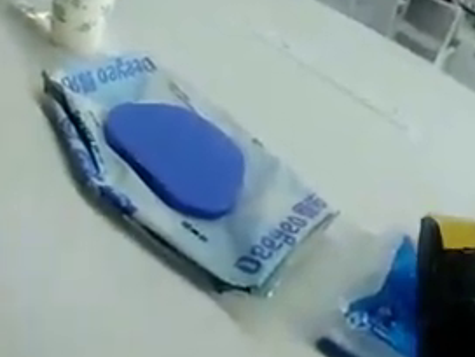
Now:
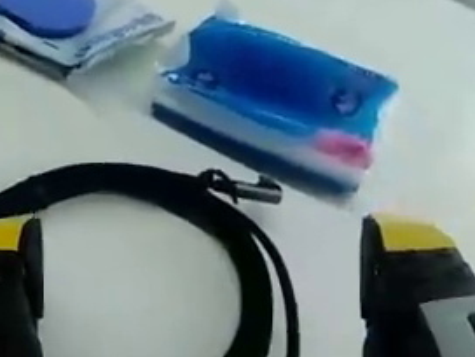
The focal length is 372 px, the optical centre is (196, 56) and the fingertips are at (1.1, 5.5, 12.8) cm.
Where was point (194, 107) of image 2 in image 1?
[376, 354]
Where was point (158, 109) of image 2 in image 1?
[328, 345]
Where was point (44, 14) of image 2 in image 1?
[182, 177]
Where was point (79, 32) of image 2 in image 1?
[229, 213]
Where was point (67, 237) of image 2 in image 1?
out of view
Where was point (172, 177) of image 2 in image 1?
out of view
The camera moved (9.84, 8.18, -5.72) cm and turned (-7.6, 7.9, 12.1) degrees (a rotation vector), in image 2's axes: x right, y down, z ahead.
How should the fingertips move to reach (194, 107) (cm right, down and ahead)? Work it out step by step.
Same point in image 1: (376, 354)
Lens distortion: too large to triangulate
Depth ~ 21.7 cm
Right of the camera = (x - centre x) * depth / focal length = (194 - 196) * 21.7 / 372 = -0.1 cm
Down from the camera = (y - centre y) * depth / focal length = (107 - 56) * 21.7 / 372 = 3.0 cm
Offset = (right, down, depth) - fingertips = (-0.1, 3.0, 21.7) - (1.1, 5.5, 12.8) = (-1.2, -2.5, 8.9) cm
Between the fingers? no
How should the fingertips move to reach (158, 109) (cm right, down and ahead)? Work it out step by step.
Same point in image 1: (328, 345)
Lens distortion: too large to triangulate
Depth ~ 22.8 cm
Right of the camera = (x - centre x) * depth / focal length = (158 - 196) * 22.8 / 372 = -2.3 cm
Down from the camera = (y - centre y) * depth / focal length = (109 - 56) * 22.8 / 372 = 3.2 cm
Offset = (right, down, depth) - fingertips = (-2.3, 3.2, 22.8) - (1.1, 5.5, 12.8) = (-3.4, -2.3, 10.0) cm
Between the fingers? no
